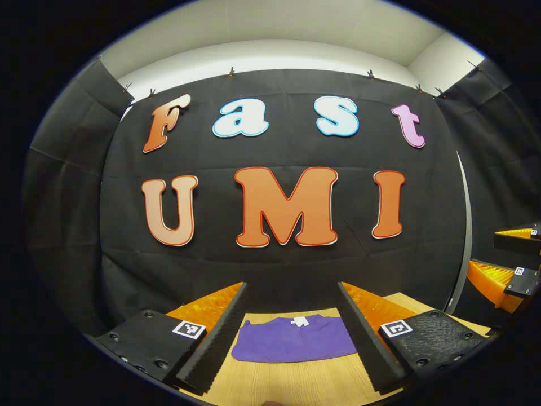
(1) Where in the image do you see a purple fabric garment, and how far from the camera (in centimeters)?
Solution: (292, 345), 41.5 cm
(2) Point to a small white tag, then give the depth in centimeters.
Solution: (299, 321), 59.0 cm
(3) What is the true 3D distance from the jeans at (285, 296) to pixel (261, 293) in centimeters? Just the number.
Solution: no jeans visible
